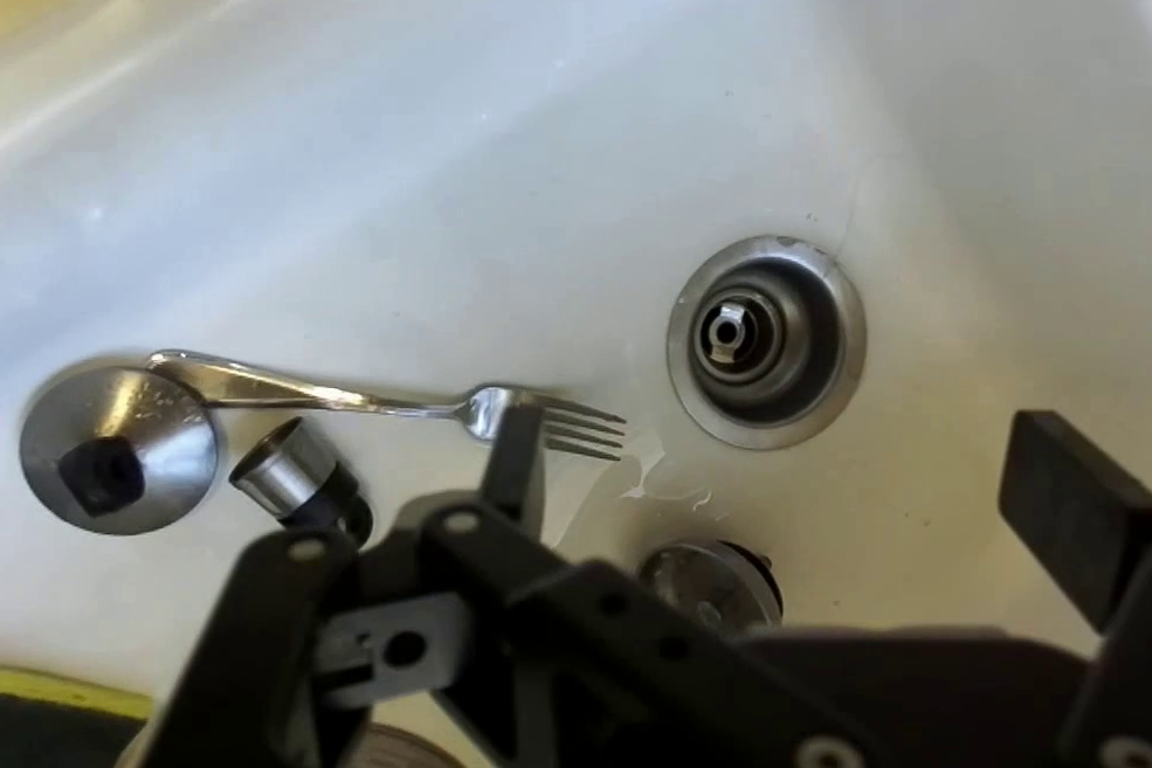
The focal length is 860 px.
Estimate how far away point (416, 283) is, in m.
0.393
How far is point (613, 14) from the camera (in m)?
0.393
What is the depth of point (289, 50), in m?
0.349
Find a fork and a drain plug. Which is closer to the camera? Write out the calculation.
Fork: at (232, 385), depth ≈ 37.6 cm
Drain plug: at (767, 317), depth ≈ 45.2 cm
Comparison: 37.6 < 45.2
Answer: fork
